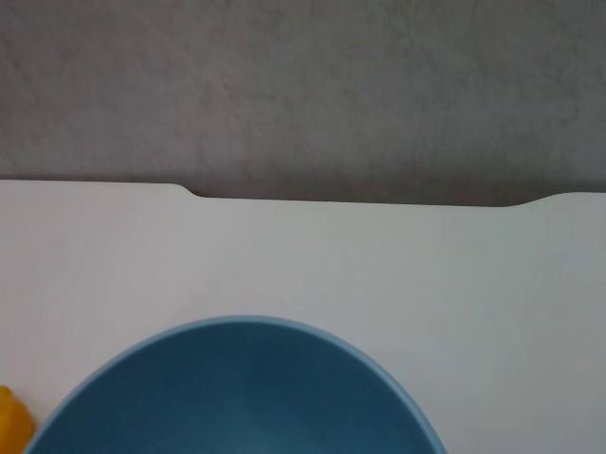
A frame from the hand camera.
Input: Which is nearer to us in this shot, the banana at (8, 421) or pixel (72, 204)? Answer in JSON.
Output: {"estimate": "banana at (8, 421)"}
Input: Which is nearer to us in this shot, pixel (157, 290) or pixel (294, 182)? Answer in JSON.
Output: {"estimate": "pixel (157, 290)"}
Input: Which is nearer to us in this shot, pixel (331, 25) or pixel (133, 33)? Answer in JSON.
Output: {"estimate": "pixel (331, 25)"}
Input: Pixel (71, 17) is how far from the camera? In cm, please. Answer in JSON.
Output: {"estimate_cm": 56.3}
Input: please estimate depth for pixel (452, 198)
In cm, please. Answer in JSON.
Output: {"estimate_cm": 55.2}
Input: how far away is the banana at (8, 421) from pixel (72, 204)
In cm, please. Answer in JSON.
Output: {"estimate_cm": 33.6}
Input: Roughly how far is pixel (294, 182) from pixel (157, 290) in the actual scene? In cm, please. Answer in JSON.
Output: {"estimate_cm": 18.4}
